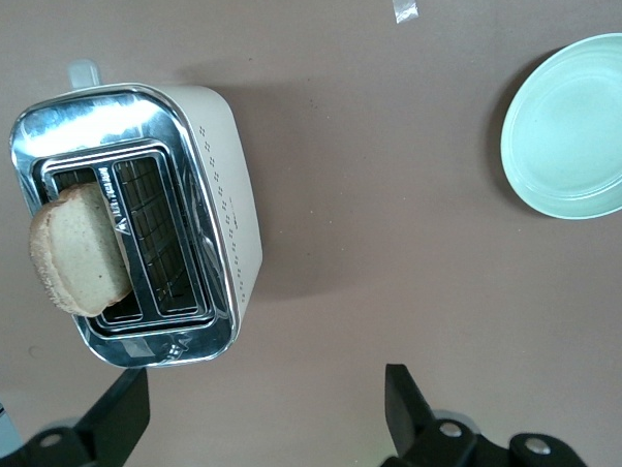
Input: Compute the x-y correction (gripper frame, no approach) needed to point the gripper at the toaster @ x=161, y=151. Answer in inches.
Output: Left 3.6 inches / up 4.1 inches.
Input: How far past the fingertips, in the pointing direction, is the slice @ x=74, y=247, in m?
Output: 0.150 meters.
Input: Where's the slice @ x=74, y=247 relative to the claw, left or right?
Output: Left.
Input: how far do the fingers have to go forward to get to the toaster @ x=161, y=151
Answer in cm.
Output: 15.0 centimeters.
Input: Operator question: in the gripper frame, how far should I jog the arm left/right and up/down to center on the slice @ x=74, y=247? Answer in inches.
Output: Left 6.4 inches / up 1.2 inches.
